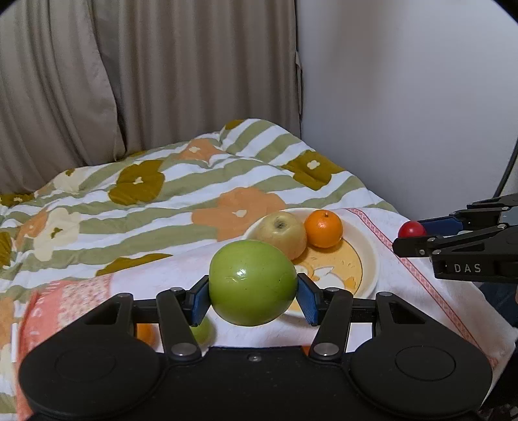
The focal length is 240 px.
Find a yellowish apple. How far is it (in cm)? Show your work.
Location: (281, 230)
Endpoints: (260, 220), (306, 245)
Size in the image = √((306 - 260)² + (245 - 220)²) = 52 px
Actual size ≈ 7.2 cm
Depth = focal length · actual size / size in the image = 240 · 7.2 / 52 = 33.2 cm
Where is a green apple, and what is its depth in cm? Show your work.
Location: (252, 279)
Endpoints: (208, 282), (297, 282)
Size in the image = 297 - 208 = 89 px
Actual size ≈ 5.1 cm
Depth = focal length · actual size / size in the image = 240 · 5.1 / 89 = 13.8 cm
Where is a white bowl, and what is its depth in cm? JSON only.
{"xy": [358, 235], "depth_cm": 35.3}
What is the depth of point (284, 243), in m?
0.321
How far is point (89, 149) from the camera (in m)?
0.991
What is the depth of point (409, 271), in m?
0.324
